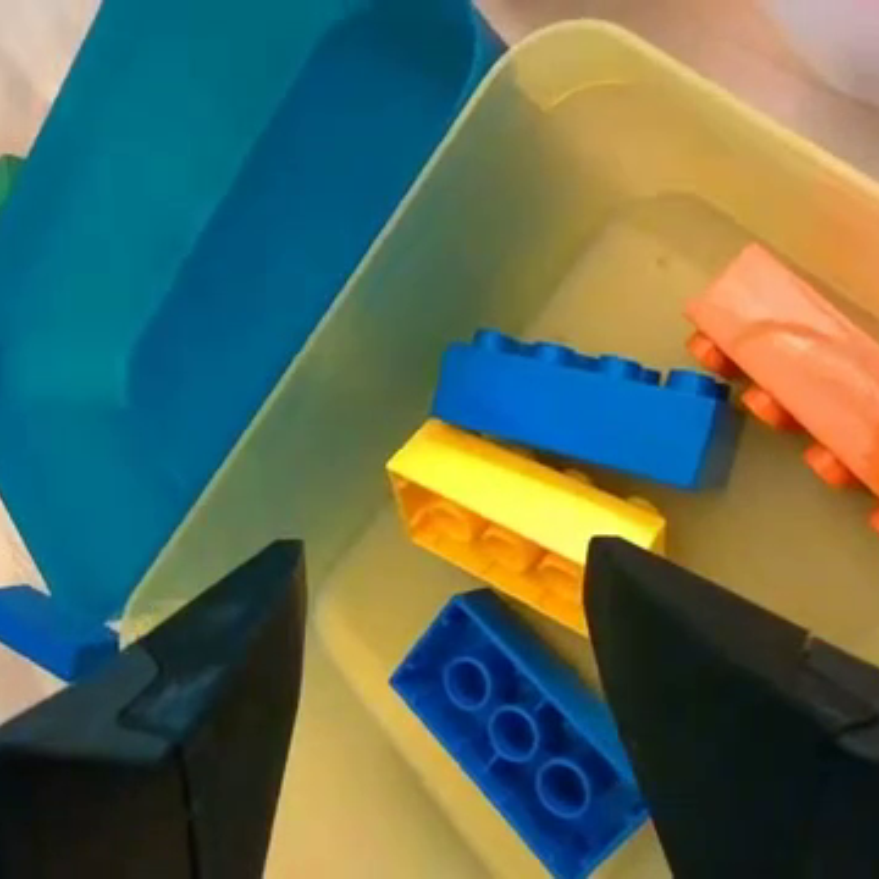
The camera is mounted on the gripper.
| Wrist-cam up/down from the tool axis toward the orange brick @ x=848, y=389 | up |
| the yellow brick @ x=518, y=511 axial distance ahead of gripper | 65 millimetres |
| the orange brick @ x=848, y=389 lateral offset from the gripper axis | right 74 millimetres |
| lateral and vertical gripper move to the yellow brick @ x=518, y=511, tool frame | right 20 millimetres; down 21 millimetres |
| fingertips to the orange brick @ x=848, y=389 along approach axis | 42 millimetres |
